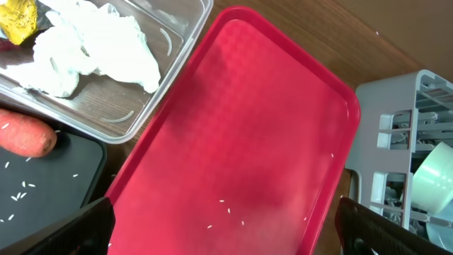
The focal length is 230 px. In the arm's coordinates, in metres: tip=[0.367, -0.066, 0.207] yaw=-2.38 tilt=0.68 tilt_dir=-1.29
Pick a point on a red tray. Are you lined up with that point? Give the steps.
Red tray: at (236, 159)
Spot straight below the gripper: (167, 174)
Offset right in the picture ≈ 0.096 m
Offset up in the picture ≈ 0.020 m
Picture right, in the arm's axes = (cos(yaw), sin(yaw)) = (cos(-2.38), sin(-2.38)) = (-0.724, -0.690)
Picture up, in the arm's axes = (-sin(yaw), cos(yaw)) = (0.690, -0.724)
Move = offset right * picture right + offset up * picture up = 0.096 * (-0.724, -0.690) + 0.020 * (0.690, -0.724) = (-0.056, -0.081) m
Target = tip + move = (0.367, -0.066) + (-0.056, -0.081) = (0.311, -0.147) m
Length of the move = sqrt((-0.056)^2 + (-0.081)^2) = 0.098 m
Lined up (within 0.02 m)? 0.098 >= 0.02, so no
